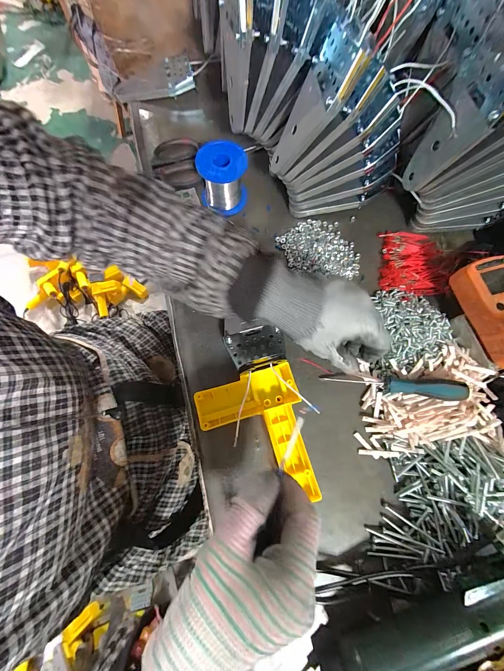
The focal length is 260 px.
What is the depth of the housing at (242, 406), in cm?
29.5
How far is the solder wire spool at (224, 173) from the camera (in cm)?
35.6
